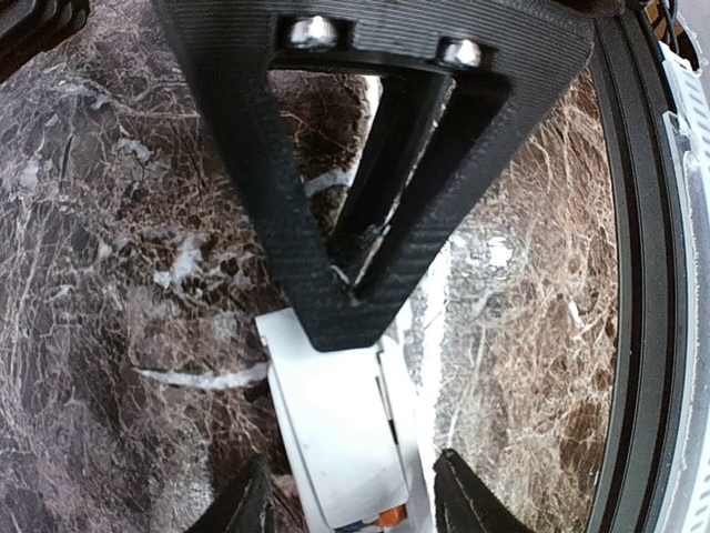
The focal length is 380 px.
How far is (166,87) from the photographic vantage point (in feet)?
0.401

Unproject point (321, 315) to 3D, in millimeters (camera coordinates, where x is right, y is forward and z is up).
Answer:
(-5, 75, -10)

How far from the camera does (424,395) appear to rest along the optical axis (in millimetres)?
117

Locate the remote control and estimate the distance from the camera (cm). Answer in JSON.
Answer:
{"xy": [334, 434], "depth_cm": 9.1}

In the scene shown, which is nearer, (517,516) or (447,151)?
(447,151)

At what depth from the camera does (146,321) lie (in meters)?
0.110

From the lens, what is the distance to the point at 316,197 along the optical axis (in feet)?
0.402

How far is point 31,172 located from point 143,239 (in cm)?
6.3

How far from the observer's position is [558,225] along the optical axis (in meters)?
0.133

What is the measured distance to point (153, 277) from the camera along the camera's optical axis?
112 millimetres

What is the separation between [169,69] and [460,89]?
11.8 centimetres

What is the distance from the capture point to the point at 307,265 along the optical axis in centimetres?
6.7

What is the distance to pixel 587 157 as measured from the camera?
141 millimetres

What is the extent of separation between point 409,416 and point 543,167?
0.110m

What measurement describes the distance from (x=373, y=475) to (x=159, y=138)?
128 mm

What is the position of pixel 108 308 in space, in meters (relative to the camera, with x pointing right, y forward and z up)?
(-0.078, 0.109, -0.013)

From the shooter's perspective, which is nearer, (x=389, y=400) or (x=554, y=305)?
(x=389, y=400)
